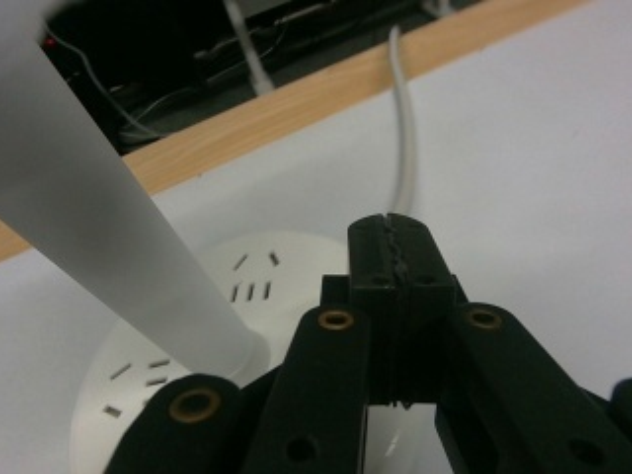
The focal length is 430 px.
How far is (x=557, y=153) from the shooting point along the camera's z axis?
0.650ft

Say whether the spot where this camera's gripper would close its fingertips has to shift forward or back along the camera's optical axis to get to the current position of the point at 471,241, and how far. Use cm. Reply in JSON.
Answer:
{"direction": "forward", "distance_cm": 6.7}

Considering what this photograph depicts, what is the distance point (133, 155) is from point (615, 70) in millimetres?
334

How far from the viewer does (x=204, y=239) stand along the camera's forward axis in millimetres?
222

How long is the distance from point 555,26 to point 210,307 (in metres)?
0.29

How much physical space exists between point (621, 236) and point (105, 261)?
0.18 meters

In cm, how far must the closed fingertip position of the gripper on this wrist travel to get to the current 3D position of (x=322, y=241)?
5.3

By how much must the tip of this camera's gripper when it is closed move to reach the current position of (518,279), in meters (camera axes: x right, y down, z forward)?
(0.061, 0.010, 0.050)

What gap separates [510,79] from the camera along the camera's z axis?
0.802 feet

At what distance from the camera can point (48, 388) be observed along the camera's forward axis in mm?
189

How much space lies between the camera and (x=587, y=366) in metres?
0.14

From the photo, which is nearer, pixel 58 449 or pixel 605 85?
pixel 58 449

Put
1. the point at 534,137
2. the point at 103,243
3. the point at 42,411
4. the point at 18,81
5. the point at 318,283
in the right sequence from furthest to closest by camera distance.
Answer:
the point at 534,137 → the point at 42,411 → the point at 318,283 → the point at 103,243 → the point at 18,81

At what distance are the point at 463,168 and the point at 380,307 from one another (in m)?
0.15

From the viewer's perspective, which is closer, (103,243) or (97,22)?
(103,243)

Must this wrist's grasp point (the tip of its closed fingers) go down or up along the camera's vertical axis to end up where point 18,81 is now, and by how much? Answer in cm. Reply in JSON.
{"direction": "up", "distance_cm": 2.9}

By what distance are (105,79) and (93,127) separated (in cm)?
176.8

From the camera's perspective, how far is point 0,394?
194mm

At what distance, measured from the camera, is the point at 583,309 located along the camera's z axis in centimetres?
14.7

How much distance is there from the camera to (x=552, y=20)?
276 mm

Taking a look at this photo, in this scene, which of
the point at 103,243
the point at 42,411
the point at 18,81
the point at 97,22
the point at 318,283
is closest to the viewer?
the point at 18,81

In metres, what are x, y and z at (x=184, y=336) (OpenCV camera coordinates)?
(-0.033, 0.026, 0.112)

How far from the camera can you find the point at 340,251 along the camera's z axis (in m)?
0.16

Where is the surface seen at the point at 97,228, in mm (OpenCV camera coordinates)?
(-42, -2, 84)

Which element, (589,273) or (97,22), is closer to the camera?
(589,273)

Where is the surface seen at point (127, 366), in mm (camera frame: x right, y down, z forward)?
(-64, 44, 149)

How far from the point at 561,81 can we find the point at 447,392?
0.23m
